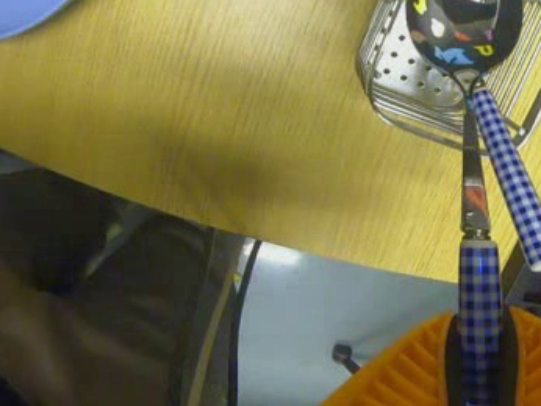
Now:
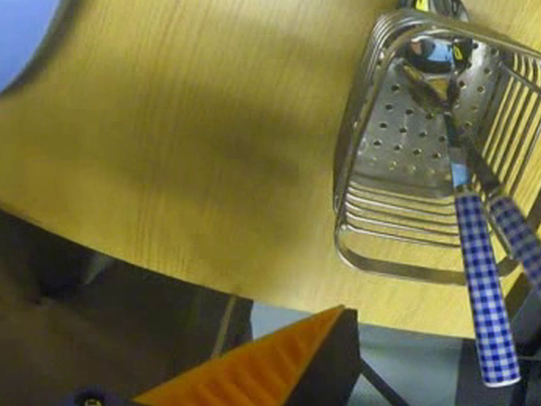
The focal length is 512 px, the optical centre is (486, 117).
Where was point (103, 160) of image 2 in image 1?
[133, 96]
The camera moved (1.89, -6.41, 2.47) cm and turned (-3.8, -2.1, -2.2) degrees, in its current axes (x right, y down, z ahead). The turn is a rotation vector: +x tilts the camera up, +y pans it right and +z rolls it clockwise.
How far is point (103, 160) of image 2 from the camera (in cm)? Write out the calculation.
Match in image 1: (133, 96)
Lens distortion: too large to triangulate
Estimated depth: about 22.5 cm
